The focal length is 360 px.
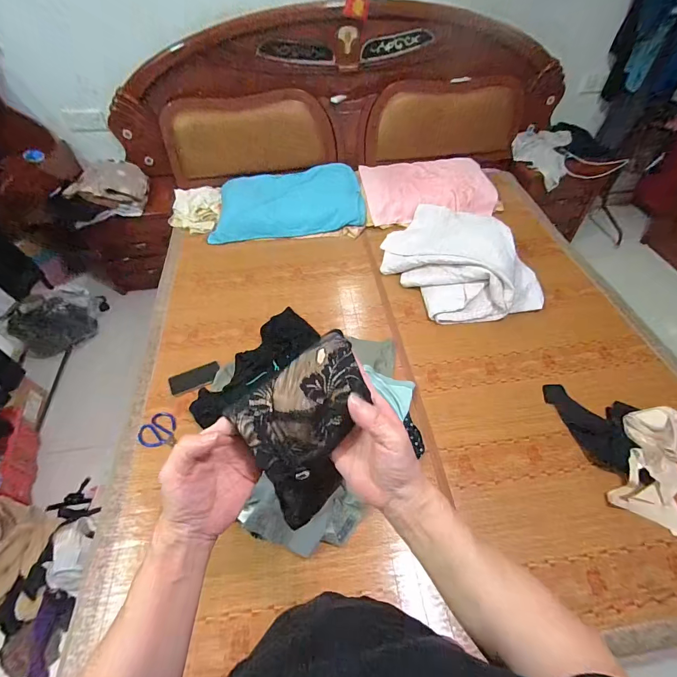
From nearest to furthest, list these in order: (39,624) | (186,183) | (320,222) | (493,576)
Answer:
(493,576), (39,624), (320,222), (186,183)

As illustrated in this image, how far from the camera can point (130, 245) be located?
6.096ft

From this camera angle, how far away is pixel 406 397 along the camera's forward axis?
3.530ft

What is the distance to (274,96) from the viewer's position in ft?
5.65

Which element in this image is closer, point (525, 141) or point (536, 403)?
point (536, 403)

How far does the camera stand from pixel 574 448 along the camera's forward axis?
38.49 inches

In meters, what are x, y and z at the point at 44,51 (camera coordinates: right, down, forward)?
(-1.305, -1.272, 1.582)

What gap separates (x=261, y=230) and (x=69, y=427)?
1361 millimetres

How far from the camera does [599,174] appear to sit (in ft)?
5.41

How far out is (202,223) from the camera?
1655mm

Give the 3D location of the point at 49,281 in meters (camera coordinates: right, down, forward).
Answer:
(-1.409, -0.277, 1.738)

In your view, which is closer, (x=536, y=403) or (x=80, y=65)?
(x=536, y=403)

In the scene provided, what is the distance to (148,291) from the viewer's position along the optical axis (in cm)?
196.4

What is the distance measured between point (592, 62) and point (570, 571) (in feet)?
7.17

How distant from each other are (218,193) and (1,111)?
2.871 feet

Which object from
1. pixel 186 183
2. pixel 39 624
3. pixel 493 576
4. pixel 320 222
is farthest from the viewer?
pixel 186 183

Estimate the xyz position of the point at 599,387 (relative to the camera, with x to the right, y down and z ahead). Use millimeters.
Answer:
(810, 153, 1105)

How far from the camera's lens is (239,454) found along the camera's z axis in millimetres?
365

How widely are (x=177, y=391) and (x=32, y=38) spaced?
5.651 feet

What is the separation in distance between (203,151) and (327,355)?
5.982 feet

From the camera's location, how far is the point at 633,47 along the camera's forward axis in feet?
5.18

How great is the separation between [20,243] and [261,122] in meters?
1.25

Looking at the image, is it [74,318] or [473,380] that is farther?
[74,318]
